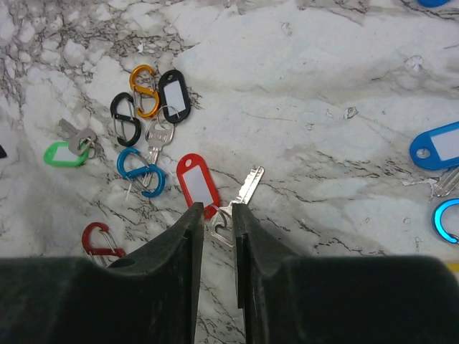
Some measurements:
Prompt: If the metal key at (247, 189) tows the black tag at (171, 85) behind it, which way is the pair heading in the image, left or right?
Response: right

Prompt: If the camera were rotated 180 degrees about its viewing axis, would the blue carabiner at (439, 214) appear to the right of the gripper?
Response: no

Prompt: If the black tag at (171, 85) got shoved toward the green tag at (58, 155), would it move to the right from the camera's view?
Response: no

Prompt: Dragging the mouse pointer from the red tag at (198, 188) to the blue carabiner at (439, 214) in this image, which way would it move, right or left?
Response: right

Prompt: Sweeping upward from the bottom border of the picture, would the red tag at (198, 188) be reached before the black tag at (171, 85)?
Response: yes

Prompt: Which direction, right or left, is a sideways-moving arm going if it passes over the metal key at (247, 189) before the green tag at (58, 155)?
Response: left

